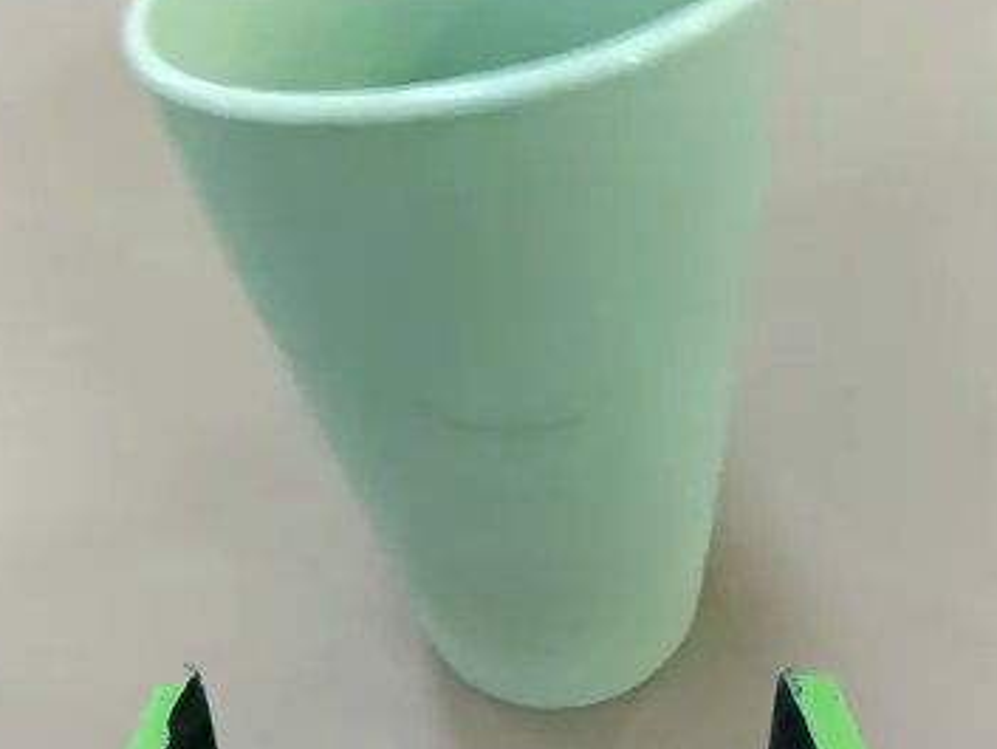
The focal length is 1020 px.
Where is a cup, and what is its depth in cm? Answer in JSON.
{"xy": [501, 284], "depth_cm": 11.6}
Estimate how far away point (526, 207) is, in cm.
10.7
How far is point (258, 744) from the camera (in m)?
0.22
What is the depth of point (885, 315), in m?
0.28
